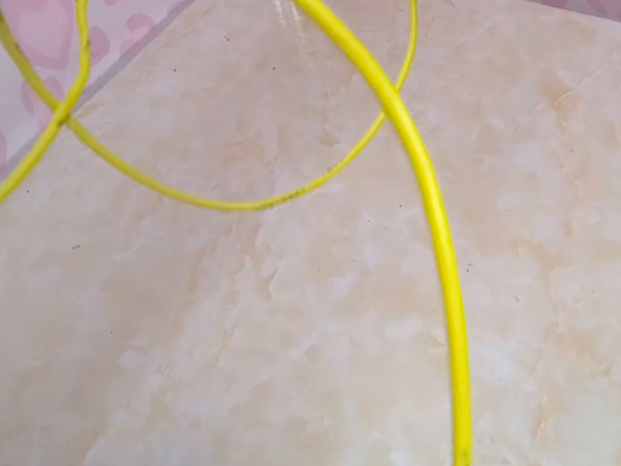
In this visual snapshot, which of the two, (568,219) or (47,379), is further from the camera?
(47,379)

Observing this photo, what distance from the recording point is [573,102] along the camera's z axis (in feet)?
1.542

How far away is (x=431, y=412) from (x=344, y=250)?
0.137 metres

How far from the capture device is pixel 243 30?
62.6 cm

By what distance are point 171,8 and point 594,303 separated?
0.559m

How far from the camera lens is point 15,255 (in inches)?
20.33

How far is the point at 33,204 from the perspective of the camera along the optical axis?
0.546 m

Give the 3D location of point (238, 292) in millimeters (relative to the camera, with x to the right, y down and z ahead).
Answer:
(-47, 41, 444)

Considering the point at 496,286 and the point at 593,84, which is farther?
the point at 593,84

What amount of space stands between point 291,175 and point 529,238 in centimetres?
20.5

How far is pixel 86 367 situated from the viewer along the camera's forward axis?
0.441 meters

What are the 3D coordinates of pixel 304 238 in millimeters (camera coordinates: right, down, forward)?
(0, 4, 457)

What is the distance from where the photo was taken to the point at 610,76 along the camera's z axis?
476 mm

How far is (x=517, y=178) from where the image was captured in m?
0.438

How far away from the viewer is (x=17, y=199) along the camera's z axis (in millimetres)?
554

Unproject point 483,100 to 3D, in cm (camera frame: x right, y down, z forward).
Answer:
(15.8, -11.2, 49.5)

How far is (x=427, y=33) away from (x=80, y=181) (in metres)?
0.340

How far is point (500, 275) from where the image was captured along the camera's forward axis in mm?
395

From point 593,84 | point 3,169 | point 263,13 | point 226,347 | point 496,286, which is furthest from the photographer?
point 263,13

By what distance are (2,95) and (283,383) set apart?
0.381 meters

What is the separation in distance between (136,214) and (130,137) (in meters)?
0.088

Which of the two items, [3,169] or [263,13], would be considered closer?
[3,169]

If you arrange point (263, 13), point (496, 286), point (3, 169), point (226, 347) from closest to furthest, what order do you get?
point (496, 286) → point (226, 347) → point (3, 169) → point (263, 13)
